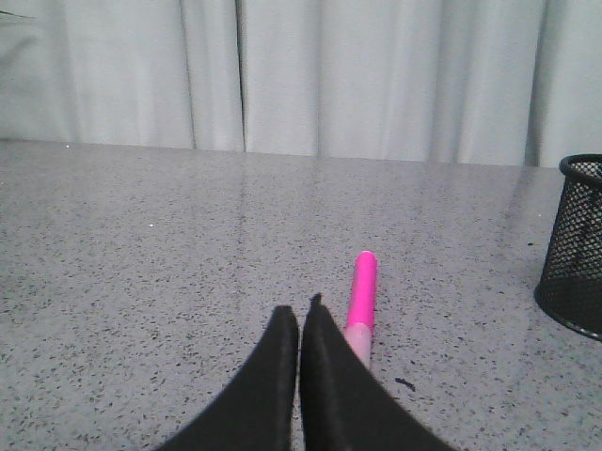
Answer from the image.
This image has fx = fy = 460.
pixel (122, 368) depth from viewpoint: 24 cm
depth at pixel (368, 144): 66 cm
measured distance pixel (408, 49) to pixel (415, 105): 7 cm
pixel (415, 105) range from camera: 63 cm
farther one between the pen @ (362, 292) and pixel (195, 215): pixel (195, 215)
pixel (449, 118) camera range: 66 cm
